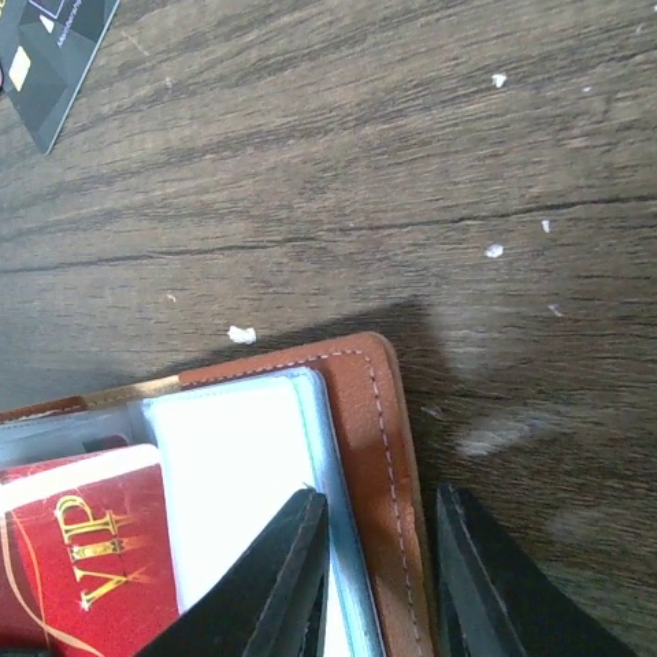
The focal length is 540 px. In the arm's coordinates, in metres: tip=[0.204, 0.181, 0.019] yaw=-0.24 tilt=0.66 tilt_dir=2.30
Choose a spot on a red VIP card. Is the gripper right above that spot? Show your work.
Red VIP card: pixel (54, 553)
Spot straight below the gripper: (381, 521)
Offset right in the picture ≈ -0.078 m
Offset up in the picture ≈ -0.020 m
Picture right, in the arm's axes = (cos(yaw), sin(yaw)) = (cos(-0.24), sin(-0.24)) = (0.971, -0.238)
Picture up, in the arm's axes = (-sin(yaw), cos(yaw)) = (0.238, 0.971)
Move = offset right × picture right + offset up × picture up = -0.078 × (0.971, -0.238) + (-0.020) × (0.238, 0.971) = (-0.080, -0.001) m
Target = tip + move = (0.204, 0.181) + (-0.080, -0.001) = (0.124, 0.180) m
Length of the move = √((-0.080)² + (-0.001)²) = 0.080 m
Lined up (within 0.02 m)? 0.080 ≥ 0.02, so no
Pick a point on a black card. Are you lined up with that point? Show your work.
Black card: pixel (48, 40)
Spot straight below the gripper: (381, 521)
Offset right in the picture ≈ -0.114 m
Offset up in the picture ≈ 0.111 m
Picture right, in the arm's axes = (cos(yaw), sin(yaw)) = (cos(-0.24), sin(-0.24)) = (0.971, -0.238)
Picture up, in the arm's axes = (-sin(yaw), cos(yaw)) = (0.238, 0.971)
Move = offset right × picture right + offset up × picture up = -0.114 × (0.971, -0.238) + 0.111 × (0.238, 0.971) = (-0.084, 0.135) m
Target = tip + move = (0.204, 0.181) + (-0.084, 0.135) = (0.120, 0.316) m
Length of the move = √((-0.084)² + 0.135²) = 0.159 m
Lined up (within 0.02 m)? 0.159 ≥ 0.02, so no
